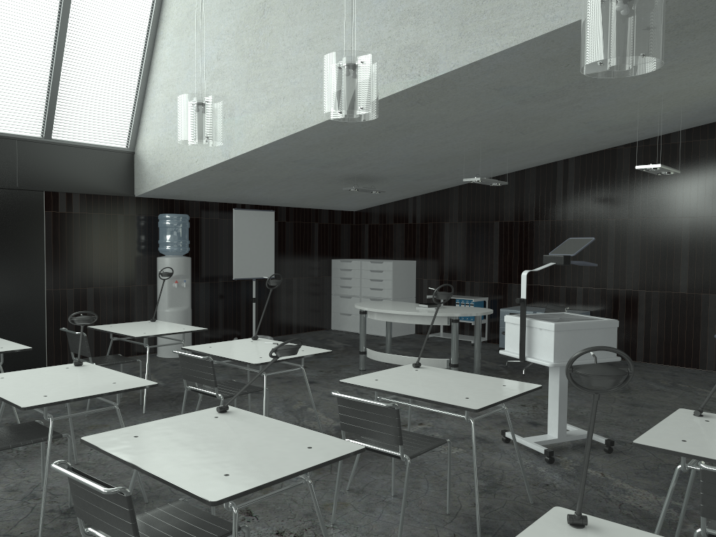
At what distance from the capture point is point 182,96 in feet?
16.3

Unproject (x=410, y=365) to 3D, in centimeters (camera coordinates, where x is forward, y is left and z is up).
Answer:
(396, -34, -62)

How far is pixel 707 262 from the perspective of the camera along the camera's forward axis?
7052mm

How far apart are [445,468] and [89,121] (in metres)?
5.67

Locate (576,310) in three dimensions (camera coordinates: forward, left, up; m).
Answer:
(8.09, -2.85, -0.54)

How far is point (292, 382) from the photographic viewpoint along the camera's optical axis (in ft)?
20.9

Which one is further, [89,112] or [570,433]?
[89,112]

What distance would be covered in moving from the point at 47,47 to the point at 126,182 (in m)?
1.70

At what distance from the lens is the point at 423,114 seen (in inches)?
219

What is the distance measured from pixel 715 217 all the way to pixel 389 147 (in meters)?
3.79

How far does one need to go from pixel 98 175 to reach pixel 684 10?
6165 millimetres

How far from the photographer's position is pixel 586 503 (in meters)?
3.47

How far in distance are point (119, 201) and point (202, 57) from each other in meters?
2.07

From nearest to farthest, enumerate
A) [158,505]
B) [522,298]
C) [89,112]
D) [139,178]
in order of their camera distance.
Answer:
[158,505] < [522,298] < [89,112] < [139,178]

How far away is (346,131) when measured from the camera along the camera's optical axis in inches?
230

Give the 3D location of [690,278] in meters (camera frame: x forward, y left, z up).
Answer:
(7.17, -3.85, -0.12)

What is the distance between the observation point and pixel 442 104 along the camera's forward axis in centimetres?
534

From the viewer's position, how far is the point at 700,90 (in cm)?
573

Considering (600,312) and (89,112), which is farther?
(600,312)

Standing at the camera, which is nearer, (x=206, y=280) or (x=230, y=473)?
(x=230, y=473)

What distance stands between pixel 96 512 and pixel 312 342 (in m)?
6.85

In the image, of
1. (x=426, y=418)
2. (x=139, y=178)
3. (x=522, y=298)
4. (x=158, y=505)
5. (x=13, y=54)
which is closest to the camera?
(x=158, y=505)

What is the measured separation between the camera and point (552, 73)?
485 cm
